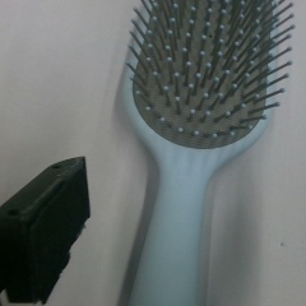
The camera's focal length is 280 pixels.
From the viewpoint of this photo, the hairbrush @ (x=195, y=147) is 11.7 cm away.
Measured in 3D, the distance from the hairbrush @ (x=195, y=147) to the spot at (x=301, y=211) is 6.3 cm.
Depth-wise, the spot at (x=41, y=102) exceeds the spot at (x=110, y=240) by 2.1 cm.
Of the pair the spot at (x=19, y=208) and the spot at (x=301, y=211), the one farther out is the spot at (x=301, y=211).
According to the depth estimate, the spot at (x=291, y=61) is 15.0 cm from the camera.
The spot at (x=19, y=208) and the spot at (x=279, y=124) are 12.6 cm apart.
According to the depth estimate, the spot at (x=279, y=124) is 14.1 cm from the camera.
